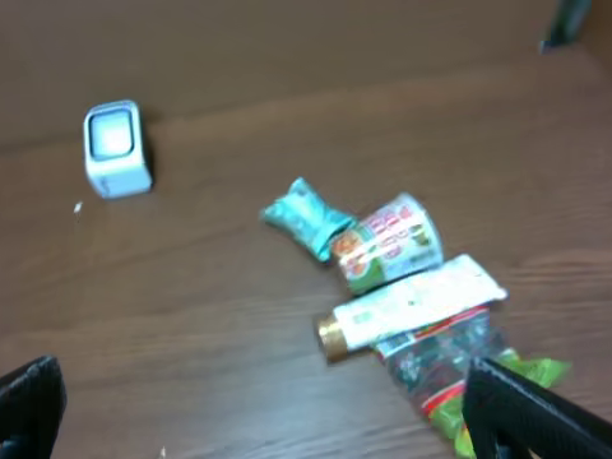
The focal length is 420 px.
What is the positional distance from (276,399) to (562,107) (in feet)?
1.959

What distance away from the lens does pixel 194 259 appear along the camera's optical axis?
0.566m

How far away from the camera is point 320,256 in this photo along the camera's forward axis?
1.728ft

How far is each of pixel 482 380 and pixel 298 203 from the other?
47.7 centimetres

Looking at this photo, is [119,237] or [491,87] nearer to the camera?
[119,237]

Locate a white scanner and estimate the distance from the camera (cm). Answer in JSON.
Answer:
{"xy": [116, 151], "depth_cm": 60.2}

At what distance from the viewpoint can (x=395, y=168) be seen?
625 millimetres

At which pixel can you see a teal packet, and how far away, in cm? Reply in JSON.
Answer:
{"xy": [306, 219], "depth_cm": 54.7}

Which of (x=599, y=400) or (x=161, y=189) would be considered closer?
(x=599, y=400)

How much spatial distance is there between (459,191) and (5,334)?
655 mm

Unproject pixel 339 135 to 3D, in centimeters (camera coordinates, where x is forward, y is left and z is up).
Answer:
(67.1, -5.2, 15.0)

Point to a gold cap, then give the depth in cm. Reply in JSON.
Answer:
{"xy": [332, 337], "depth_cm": 46.6}

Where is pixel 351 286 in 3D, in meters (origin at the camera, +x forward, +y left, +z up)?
(0.480, -0.050, -0.065)

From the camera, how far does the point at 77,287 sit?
0.554 meters

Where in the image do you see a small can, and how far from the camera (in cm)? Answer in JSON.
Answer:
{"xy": [389, 240], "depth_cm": 47.3}

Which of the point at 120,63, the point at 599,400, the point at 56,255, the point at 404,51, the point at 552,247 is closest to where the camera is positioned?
the point at 599,400

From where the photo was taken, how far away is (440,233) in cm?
56.1

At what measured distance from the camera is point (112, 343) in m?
0.507

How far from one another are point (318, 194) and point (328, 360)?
239 mm

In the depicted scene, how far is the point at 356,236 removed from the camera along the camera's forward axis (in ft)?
1.603

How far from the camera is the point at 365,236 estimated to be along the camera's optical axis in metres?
0.482
